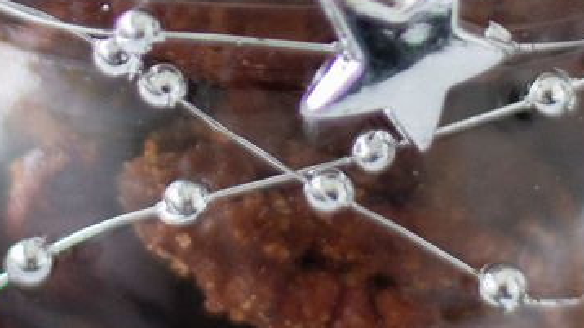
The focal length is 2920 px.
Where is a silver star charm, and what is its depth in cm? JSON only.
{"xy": [402, 49], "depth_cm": 19.8}
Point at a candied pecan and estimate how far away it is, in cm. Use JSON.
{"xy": [382, 266], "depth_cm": 20.4}
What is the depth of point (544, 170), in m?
0.210
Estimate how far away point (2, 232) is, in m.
0.211
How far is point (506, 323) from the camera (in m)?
0.207
